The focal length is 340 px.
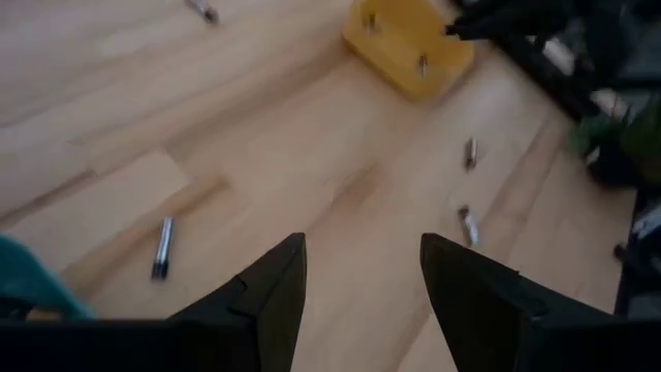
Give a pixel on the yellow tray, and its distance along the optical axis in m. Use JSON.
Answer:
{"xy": [410, 41], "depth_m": 0.463}

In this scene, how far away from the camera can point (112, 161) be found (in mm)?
261

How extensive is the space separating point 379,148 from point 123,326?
350mm

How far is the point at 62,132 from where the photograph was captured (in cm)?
25.7

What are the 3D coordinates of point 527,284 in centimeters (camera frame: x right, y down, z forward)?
(4.1, 2.0, 7.0)

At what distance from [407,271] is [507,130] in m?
0.288

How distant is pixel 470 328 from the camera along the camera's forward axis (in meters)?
0.076

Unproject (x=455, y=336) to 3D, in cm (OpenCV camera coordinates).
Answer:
(3.1, 3.7, 8.3)

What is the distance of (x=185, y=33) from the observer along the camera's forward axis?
0.338 m

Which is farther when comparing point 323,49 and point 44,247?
point 323,49

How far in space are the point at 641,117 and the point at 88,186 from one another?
2.082 feet

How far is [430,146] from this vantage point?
40.4cm

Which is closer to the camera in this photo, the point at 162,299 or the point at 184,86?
the point at 162,299

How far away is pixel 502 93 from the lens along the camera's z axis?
0.514 meters

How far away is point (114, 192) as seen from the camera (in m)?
0.253

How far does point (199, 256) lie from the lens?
0.844ft

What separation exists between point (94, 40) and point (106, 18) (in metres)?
0.031

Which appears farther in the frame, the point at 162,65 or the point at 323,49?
the point at 323,49
